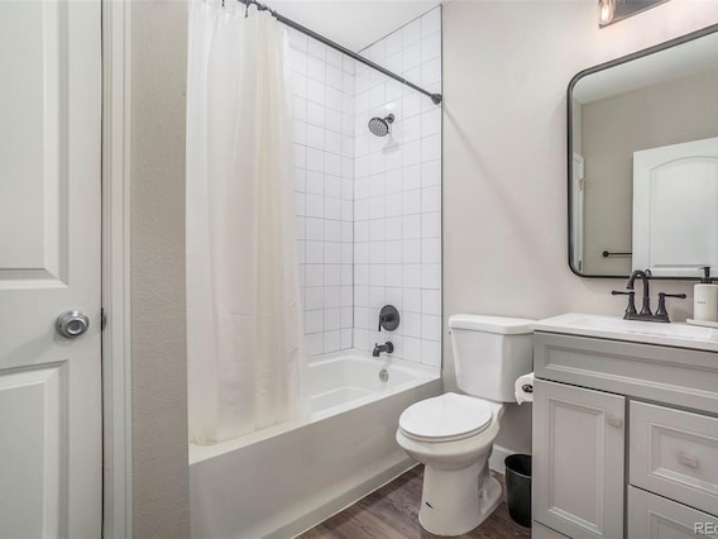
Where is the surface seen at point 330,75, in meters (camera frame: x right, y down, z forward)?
(-0.20, -1.37, 2.66)

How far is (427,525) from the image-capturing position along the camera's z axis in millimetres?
1546

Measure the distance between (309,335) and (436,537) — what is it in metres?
1.38

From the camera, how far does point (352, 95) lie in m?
2.79

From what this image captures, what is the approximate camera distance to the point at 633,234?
1546mm

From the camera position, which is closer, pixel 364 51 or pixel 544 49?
pixel 544 49

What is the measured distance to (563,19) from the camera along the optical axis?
5.72 ft

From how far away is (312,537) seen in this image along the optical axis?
154 centimetres

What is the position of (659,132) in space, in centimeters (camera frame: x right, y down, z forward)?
(123, -56, 149)

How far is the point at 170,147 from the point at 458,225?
1555mm

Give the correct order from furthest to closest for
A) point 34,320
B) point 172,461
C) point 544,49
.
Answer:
point 544,49
point 172,461
point 34,320

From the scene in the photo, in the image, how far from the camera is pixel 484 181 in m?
2.05

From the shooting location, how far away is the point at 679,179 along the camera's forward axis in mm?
1437

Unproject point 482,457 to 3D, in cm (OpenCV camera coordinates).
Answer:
(54, 82, 162)

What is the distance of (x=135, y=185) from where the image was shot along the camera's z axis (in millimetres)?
1051

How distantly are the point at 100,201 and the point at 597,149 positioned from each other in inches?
75.2

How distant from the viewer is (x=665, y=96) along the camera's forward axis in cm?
147

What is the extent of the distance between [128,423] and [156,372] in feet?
0.46

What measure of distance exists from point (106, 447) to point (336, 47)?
1.79 metres

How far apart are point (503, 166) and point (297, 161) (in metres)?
1.29

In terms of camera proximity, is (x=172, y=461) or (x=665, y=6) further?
(x=665, y=6)

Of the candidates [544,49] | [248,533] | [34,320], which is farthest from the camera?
[544,49]

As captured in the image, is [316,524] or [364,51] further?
[364,51]
